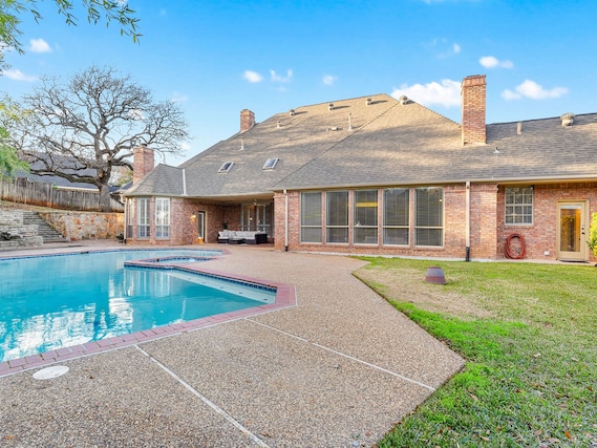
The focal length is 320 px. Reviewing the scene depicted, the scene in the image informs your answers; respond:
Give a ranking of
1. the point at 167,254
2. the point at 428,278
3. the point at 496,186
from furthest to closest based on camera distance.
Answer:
the point at 167,254
the point at 496,186
the point at 428,278

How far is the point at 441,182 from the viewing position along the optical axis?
35.2 ft

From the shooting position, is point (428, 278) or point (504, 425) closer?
point (504, 425)

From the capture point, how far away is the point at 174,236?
16.5 metres

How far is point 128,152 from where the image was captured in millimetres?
24480

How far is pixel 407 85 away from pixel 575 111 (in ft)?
27.5

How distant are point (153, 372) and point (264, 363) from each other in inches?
39.7

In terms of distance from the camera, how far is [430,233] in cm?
1128

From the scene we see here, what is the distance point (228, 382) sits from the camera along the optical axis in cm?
275

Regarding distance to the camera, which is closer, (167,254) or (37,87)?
(167,254)

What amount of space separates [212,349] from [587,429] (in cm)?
311

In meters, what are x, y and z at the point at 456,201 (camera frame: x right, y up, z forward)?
(5.25, 0.74, 10.86)

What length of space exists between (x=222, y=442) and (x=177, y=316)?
4078 millimetres

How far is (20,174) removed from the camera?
22514 mm

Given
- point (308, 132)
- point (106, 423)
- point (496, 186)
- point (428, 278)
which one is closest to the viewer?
point (106, 423)

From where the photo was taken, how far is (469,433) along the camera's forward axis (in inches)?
83.0

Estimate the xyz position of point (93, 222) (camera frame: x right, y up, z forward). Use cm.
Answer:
(-1248, 7, 1952)

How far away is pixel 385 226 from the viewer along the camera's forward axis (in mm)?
11905

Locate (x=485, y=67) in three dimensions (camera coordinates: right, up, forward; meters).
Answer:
(6.97, 5.84, 12.24)

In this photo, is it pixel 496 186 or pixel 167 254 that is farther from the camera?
pixel 167 254

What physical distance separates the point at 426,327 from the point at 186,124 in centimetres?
2600

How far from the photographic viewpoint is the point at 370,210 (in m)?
12.1

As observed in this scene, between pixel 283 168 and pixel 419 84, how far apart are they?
10677mm
